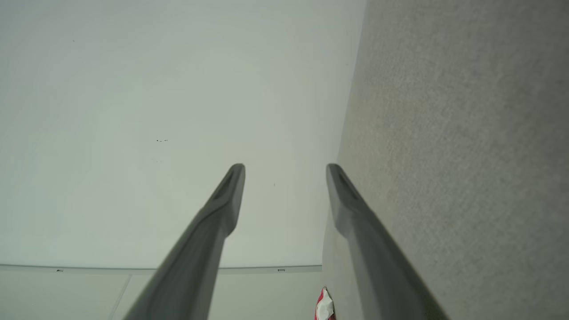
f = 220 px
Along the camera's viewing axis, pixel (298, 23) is 19.4 in out.
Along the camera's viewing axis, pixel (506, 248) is 4.6 in out.
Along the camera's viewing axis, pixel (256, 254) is 42.3 in out.
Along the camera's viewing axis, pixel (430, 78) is 6.7 in out.
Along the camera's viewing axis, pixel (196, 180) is 30.4 in out.
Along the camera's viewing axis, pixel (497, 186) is 4.8 in out.
